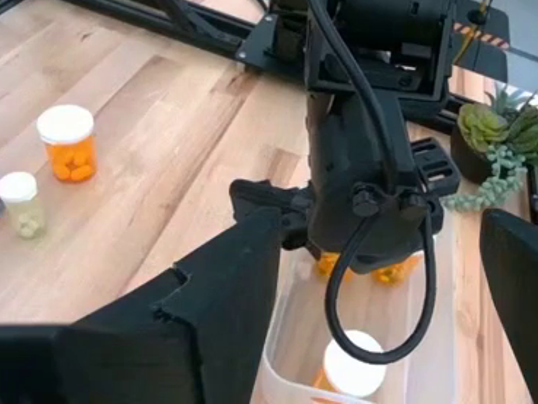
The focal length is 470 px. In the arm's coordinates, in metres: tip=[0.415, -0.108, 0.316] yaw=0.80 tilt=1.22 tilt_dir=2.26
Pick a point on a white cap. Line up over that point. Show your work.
White cap: pixel (64, 121)
Going straight down, the gripper lands: below the image
Offset right in the image ≈ -0.202 m
Offset up in the image ≈ 0.264 m
Image right, in the arm's axes = (cos(yaw), sin(yaw)) = (cos(0.80), sin(0.80)) = (0.697, 0.717)
Image up, in the arm's axes = (-sin(yaw), cos(yaw)) = (-0.717, 0.697)
Move = offset right * image right + offset up * image up = -0.202 * (0.697, 0.717) + 0.264 * (-0.717, 0.697) = (-0.330, 0.039) m
New position = tip + move = (0.415, -0.108) + (-0.330, 0.039) = (0.085, -0.069) m
Distance to move = sqrt((-0.330)^2 + 0.039^2) = 0.332 m
Already lined up (within 0.02 m)? 0.332 >= 0.02, so no
